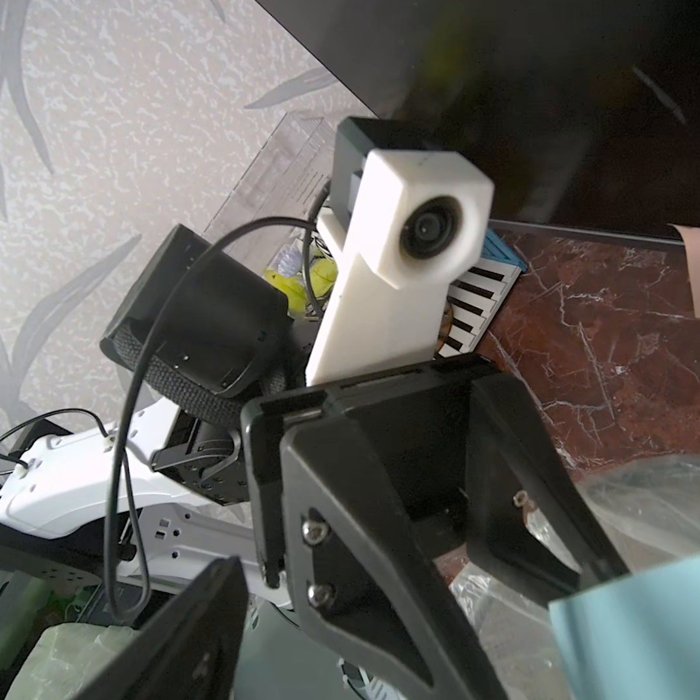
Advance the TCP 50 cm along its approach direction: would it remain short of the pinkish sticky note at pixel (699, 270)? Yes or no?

no

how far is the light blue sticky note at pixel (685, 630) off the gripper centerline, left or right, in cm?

4.2 cm to the right

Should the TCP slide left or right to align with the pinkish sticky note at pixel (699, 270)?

right

